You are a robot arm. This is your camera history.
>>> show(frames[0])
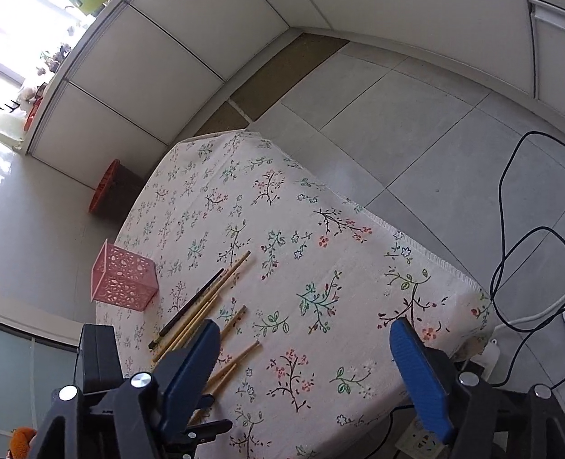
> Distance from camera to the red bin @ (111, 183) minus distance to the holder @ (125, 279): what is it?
Something like 0.584 metres.
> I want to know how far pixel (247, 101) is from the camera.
Roughly 1.093 metres.
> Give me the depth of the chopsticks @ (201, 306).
Looks like 0.327 metres.
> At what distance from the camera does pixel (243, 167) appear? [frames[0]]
0.390 metres from the camera.
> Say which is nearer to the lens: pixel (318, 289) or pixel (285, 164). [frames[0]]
That would be pixel (318, 289).
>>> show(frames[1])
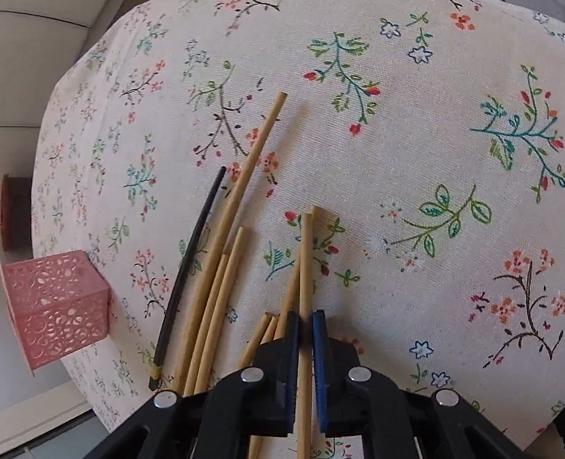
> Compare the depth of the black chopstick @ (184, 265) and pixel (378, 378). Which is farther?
The black chopstick @ (184, 265) is the more distant one.
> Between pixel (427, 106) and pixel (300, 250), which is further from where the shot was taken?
That's pixel (300, 250).
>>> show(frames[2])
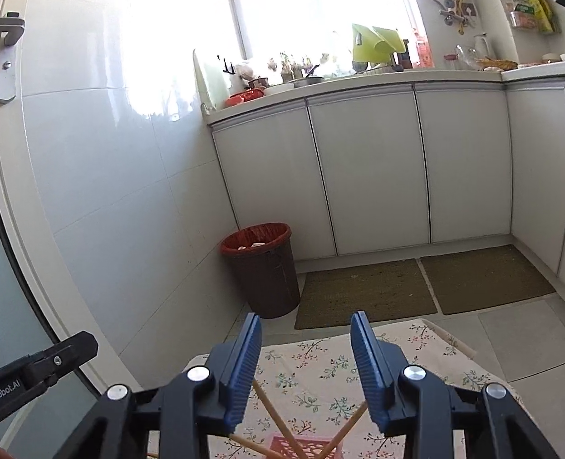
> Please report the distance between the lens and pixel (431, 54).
1.170 metres from the camera.
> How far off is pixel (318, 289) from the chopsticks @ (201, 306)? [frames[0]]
Somewhere around 0.163 metres.
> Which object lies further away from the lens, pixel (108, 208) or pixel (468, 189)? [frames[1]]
Farther: pixel (108, 208)
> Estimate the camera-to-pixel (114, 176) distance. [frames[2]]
It's roughly 0.586 metres from the lens.
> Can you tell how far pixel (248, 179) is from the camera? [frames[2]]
I'd estimate 1.118 metres.
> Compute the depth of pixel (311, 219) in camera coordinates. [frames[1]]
The depth is 0.119 metres.
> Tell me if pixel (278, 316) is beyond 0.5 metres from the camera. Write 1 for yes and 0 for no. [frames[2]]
1
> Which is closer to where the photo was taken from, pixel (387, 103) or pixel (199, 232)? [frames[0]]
I'd say pixel (199, 232).
